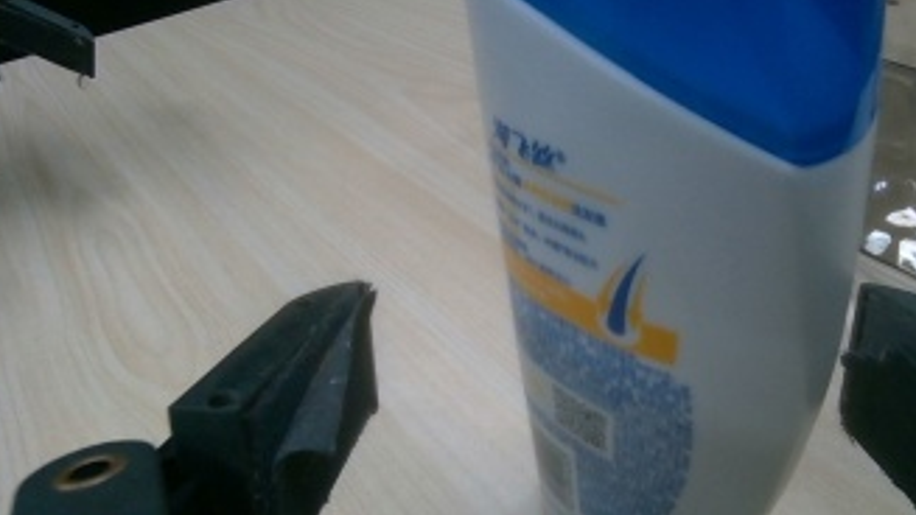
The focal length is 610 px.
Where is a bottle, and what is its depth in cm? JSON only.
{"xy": [673, 284], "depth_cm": 7.9}
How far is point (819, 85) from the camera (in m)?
0.061
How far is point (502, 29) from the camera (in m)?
0.072
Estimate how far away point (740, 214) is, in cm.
7.0
